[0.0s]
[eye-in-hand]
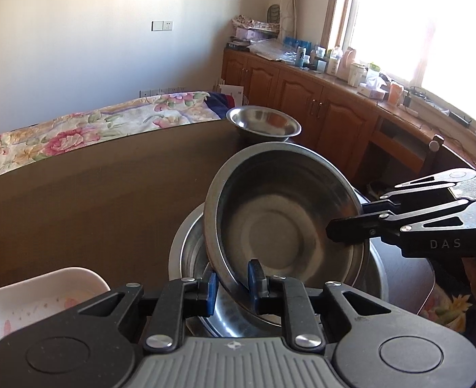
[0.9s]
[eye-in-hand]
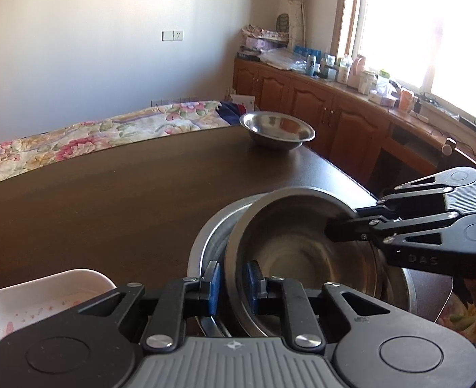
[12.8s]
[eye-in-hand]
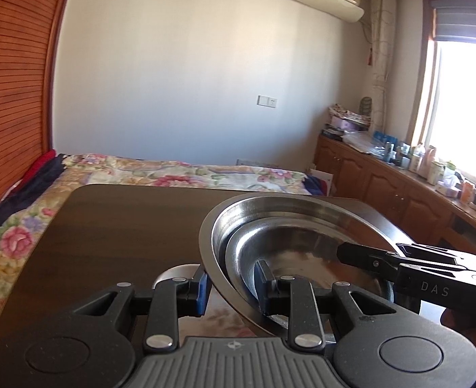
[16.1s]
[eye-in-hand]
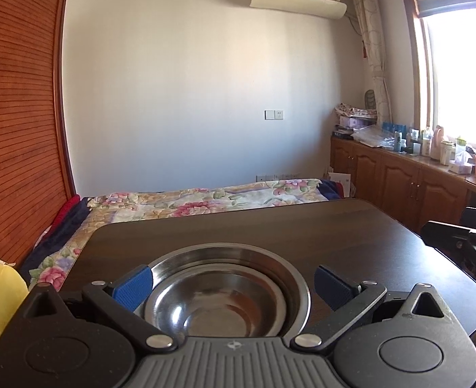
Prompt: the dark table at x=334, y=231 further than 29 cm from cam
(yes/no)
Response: yes

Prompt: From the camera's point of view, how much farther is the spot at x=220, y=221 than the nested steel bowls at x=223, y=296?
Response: About 27.1 cm further away.

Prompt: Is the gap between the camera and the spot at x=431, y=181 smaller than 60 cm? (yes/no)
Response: no

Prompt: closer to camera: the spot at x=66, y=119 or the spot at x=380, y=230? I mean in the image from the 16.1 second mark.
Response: The spot at x=380, y=230, by the look of it.

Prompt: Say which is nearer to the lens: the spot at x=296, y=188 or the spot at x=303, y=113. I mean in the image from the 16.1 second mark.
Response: It's the spot at x=296, y=188.

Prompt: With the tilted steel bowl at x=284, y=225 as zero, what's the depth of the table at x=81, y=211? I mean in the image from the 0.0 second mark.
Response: Close to 5.6 cm.

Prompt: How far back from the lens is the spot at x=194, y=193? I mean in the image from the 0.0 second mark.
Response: Approximately 30.6 cm.

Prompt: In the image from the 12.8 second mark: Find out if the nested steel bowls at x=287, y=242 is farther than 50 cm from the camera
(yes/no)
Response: no

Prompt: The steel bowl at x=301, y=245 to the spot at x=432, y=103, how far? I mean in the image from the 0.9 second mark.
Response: Roughly 153.2 cm.

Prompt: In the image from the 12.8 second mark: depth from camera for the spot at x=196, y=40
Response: 173.0 cm or so.

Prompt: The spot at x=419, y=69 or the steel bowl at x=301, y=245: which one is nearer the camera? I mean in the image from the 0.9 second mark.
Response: Going with the steel bowl at x=301, y=245.

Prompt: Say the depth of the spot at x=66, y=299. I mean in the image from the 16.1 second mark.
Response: Somewhere near 7.8 cm.

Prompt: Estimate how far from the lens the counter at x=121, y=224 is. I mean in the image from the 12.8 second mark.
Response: That's 33.2 cm.

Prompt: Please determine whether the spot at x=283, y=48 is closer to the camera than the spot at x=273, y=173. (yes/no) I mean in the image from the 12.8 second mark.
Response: no

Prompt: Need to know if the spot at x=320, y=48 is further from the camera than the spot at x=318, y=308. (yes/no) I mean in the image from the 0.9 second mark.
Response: yes

